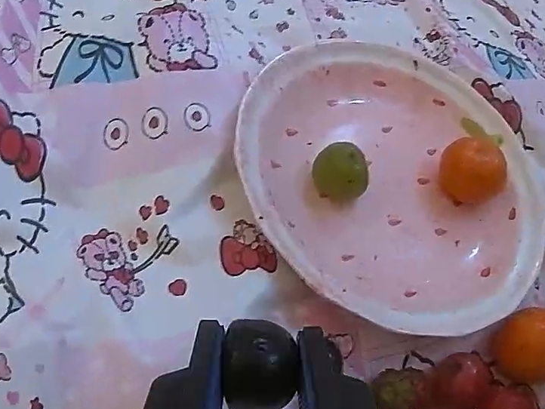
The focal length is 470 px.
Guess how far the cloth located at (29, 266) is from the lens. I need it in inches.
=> 7.8 in
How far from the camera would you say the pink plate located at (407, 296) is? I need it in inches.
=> 9.2 in
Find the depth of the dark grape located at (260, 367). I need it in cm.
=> 10.8 cm
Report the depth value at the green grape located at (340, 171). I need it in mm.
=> 242 mm
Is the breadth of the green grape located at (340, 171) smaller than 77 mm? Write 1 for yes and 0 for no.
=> 1
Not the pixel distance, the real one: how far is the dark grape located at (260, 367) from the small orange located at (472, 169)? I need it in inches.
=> 8.0 in
